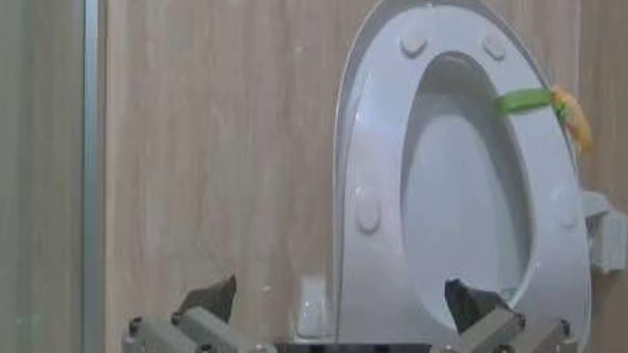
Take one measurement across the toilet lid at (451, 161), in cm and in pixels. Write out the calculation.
Actual size ≈ 35.7 cm
Opposite edges: (335, 159), (572, 164)
Size in the image = √((572 − 335)² + (164 − 159)²) = 237 px
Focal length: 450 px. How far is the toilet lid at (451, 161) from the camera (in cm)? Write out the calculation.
Depth = focal length × actual size / size in the image = 450 × 35.7 / 237 = 67.8 cm
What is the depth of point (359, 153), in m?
0.621
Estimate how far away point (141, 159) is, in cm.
90.1
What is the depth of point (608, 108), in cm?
100.2
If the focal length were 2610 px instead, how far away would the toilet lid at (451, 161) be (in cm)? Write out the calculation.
Depth = focal length × actual size / size in the image = 2610 × 35.7 / 237 = 393.2 cm
